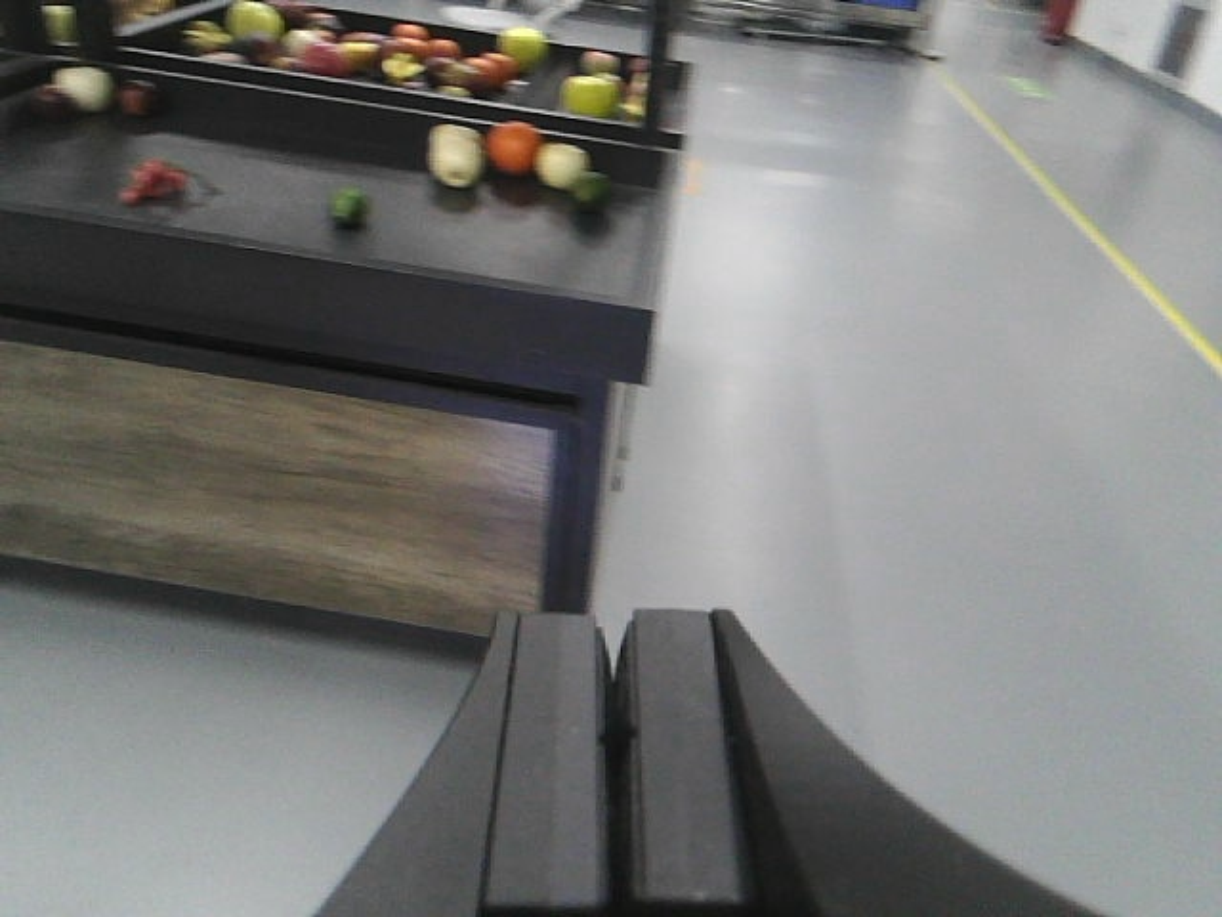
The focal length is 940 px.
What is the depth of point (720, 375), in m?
2.54
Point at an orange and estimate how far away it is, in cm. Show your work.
Pixel: (510, 144)
Opposite edges: (502, 171), (520, 123)
Apparent span = √((520 - 502)² + (171 - 123)²) = 51 px
Physical span ≈ 8.5 cm
Depth = focal length · physical span / apparent span = 940 · 8.5 / 51 = 156.7 cm
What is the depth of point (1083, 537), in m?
2.08
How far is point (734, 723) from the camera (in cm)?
9.8
